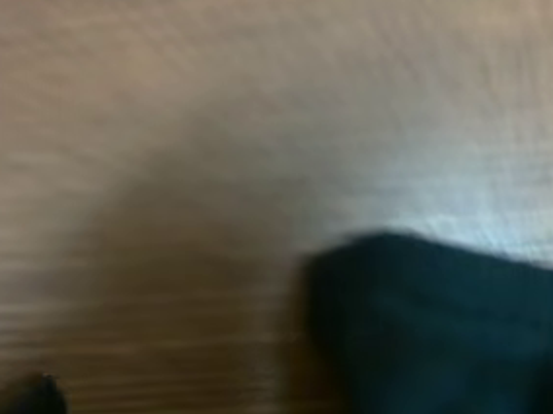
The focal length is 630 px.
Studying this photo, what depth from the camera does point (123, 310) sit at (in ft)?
0.440

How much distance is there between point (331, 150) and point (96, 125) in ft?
0.168

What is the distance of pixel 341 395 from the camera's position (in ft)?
0.418

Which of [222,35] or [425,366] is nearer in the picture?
[425,366]

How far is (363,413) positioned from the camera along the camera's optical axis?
0.404 feet

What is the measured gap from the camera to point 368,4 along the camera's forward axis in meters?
0.143

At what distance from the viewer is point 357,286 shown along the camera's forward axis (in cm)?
12.9

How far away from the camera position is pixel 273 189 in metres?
0.136

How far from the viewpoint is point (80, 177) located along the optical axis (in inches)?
5.52

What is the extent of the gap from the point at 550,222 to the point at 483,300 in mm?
23

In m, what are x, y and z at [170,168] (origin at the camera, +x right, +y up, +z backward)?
(-0.022, 0.008, -0.139)

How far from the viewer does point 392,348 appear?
0.408ft

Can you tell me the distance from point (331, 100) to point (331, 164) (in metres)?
0.015

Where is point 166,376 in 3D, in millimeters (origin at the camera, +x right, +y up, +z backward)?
(-21, -34, -131)

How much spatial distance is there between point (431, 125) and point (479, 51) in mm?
21

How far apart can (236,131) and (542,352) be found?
7.9cm

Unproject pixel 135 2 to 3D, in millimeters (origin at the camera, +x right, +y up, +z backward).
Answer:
(-32, 47, -147)

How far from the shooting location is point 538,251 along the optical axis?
0.129m
